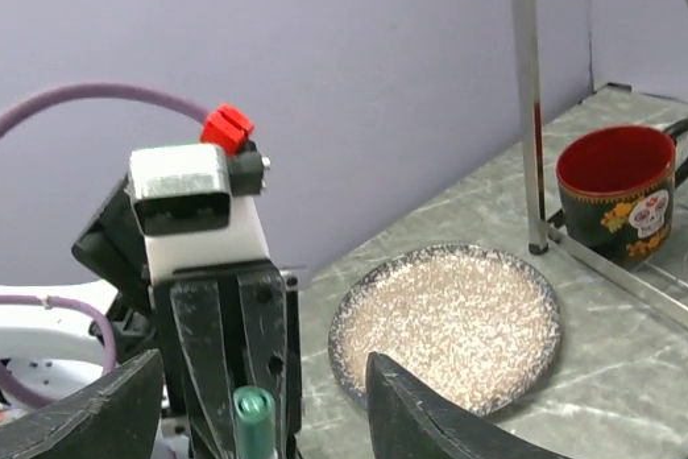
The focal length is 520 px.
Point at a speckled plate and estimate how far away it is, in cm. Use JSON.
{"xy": [442, 318], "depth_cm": 64.6}
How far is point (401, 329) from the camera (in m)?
0.661
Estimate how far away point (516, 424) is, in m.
0.531
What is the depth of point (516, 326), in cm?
59.5
